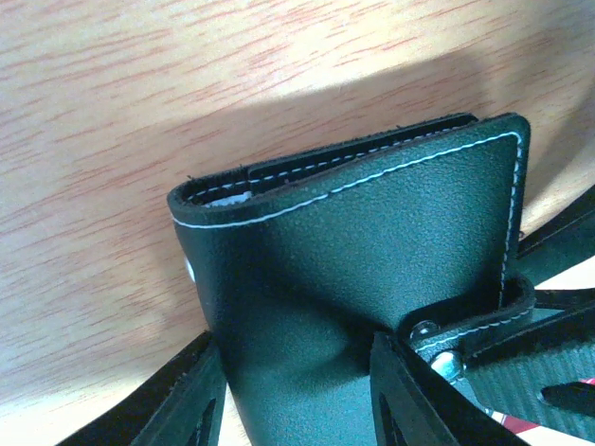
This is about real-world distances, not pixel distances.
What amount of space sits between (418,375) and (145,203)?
64 mm

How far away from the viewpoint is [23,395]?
86 millimetres

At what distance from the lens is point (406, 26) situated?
0.08 m

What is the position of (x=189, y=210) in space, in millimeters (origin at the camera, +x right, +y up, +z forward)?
(-19, 2, 67)

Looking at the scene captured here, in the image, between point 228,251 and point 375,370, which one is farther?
point 375,370

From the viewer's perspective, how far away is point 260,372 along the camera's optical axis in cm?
8.5

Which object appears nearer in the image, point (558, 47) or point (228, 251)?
point (228, 251)

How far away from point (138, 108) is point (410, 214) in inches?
2.26

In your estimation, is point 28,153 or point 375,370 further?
point 375,370

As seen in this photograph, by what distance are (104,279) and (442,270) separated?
0.252 ft

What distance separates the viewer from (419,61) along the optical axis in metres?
0.08

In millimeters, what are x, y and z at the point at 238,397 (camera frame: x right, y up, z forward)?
(-15, -43, 91)

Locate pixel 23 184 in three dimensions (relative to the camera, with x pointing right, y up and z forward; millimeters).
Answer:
(-50, 7, 67)

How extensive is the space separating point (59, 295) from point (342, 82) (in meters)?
0.07

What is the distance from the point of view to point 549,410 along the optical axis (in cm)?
8.3

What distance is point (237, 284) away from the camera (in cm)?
7.3

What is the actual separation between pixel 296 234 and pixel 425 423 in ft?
0.13

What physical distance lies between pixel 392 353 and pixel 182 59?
0.07 m

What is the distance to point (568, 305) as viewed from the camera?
10.6cm

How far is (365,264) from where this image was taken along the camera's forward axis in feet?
0.26

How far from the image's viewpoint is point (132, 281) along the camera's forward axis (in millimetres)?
82
